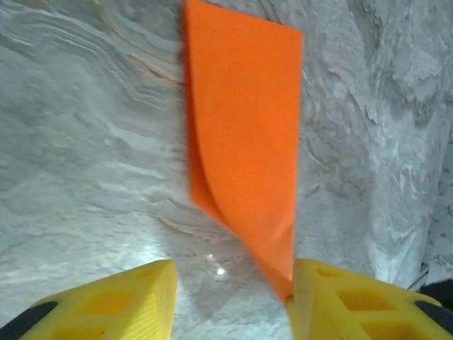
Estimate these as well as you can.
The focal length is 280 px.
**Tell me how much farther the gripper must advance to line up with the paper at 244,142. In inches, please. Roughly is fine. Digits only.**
4

